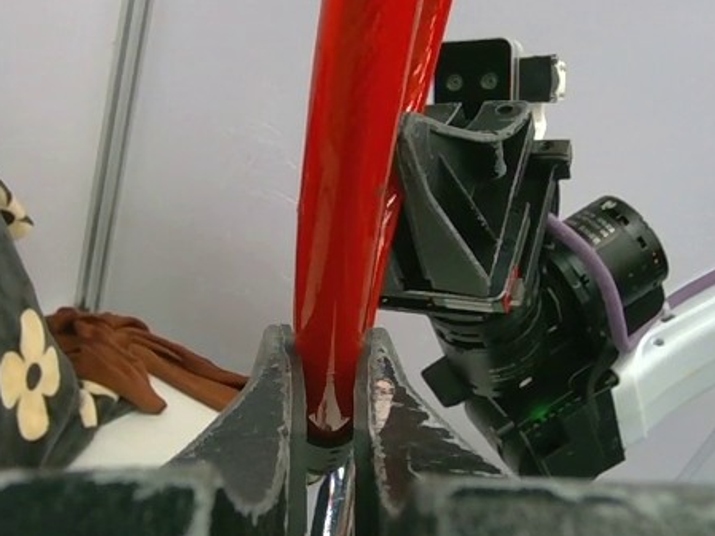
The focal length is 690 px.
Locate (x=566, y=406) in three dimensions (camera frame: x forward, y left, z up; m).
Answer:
(0.359, -0.108, -0.072)

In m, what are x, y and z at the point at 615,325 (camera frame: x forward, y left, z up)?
(0.358, -0.133, -0.029)

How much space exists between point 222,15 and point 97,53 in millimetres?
170

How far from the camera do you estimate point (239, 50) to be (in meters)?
0.871

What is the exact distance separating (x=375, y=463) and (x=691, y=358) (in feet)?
1.190

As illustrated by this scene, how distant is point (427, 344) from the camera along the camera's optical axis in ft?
2.833

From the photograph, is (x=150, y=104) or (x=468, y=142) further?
(x=150, y=104)

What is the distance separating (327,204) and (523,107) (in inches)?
8.77

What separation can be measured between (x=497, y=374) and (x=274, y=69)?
0.618 meters

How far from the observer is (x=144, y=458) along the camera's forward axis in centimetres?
70.8

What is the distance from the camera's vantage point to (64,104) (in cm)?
85.6

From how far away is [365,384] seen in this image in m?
0.109

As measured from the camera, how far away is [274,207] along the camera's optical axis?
2.953ft

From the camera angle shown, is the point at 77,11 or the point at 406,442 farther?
the point at 77,11

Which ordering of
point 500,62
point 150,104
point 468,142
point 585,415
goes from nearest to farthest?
point 468,142, point 500,62, point 585,415, point 150,104

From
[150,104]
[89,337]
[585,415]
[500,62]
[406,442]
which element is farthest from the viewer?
[150,104]

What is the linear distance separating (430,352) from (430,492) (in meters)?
0.838

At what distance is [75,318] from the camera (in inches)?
32.84

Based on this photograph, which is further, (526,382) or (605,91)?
(605,91)

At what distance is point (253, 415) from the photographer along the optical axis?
96mm

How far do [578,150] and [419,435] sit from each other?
0.726 meters

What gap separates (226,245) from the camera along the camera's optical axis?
0.935 metres

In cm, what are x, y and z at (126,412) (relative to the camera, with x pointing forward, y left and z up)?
(76.8, 26.0, -16.2)
